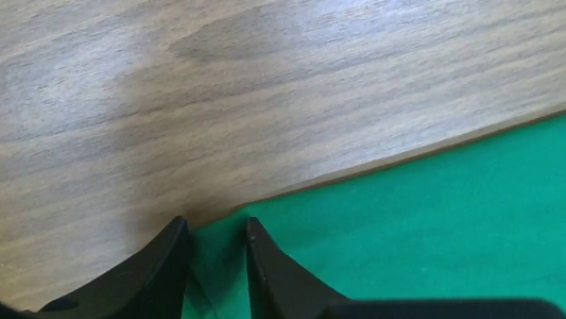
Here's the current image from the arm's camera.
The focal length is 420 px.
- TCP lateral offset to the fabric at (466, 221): Right by 99 mm.
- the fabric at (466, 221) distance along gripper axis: 7 mm.
